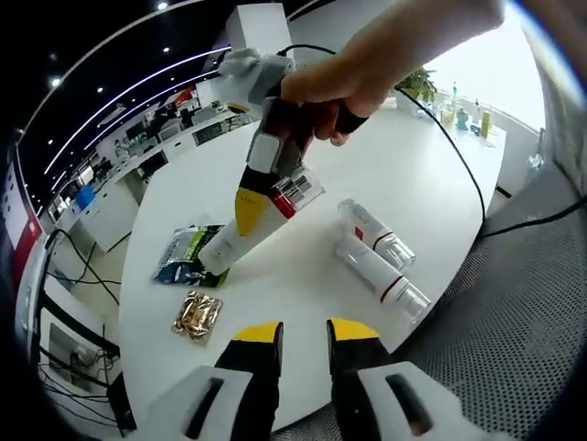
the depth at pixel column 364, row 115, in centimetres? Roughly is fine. 17 centimetres.
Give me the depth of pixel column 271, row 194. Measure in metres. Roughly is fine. 0.19 metres.
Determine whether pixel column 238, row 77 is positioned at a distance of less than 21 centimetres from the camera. Yes.
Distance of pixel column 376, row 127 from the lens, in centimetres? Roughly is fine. 59 centimetres.
